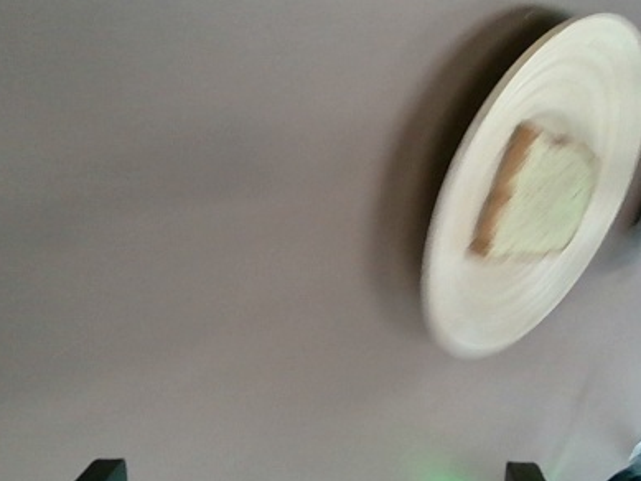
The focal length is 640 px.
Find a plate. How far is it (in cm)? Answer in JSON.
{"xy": [579, 84], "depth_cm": 52.1}
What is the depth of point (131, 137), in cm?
30.0
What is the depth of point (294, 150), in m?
0.37
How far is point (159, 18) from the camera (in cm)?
28.5
